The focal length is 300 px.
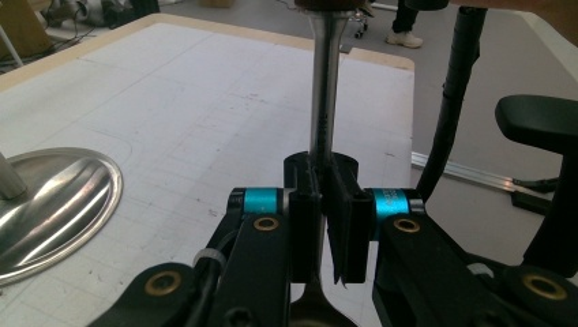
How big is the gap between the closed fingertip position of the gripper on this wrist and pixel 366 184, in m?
0.192

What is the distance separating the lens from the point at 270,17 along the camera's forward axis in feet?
8.925

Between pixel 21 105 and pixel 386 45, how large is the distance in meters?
2.441

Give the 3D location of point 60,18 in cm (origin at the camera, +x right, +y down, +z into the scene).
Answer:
(-160.2, -101.7, 205.7)

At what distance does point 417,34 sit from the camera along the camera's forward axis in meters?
2.593

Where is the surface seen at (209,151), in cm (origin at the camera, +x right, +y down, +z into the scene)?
(-8.5, -1.2, 31.5)

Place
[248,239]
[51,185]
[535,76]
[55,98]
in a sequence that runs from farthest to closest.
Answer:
[535,76] → [55,98] → [51,185] → [248,239]

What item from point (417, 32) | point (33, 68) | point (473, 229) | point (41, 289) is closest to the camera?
point (41, 289)

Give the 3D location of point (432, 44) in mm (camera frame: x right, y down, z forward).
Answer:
(1196, -994, 2451)

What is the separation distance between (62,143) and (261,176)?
0.707ft

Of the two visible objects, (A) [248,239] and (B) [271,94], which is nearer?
(A) [248,239]

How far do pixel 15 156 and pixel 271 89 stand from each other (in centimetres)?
29.3

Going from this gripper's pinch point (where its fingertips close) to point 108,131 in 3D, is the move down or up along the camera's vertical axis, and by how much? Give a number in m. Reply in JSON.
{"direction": "up", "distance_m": 0.043}

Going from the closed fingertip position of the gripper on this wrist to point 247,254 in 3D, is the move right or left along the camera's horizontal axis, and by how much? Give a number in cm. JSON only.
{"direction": "left", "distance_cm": 1.8}

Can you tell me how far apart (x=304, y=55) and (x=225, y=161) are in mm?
295

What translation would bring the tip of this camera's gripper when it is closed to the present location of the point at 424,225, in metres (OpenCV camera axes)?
(0.021, 0.007, -0.047)

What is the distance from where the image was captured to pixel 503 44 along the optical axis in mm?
2551

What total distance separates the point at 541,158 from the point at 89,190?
1.794m

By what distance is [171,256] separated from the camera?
0.736 ft

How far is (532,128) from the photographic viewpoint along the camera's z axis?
30.9 centimetres

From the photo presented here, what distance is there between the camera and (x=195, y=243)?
23.4 centimetres

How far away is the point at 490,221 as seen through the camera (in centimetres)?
109.9

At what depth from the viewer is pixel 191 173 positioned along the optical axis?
0.290m

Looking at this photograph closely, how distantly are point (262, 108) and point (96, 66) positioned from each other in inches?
10.67

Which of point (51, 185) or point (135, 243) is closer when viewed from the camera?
point (135, 243)

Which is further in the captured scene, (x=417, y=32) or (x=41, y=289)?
(x=417, y=32)

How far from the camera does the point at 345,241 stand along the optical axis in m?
0.081
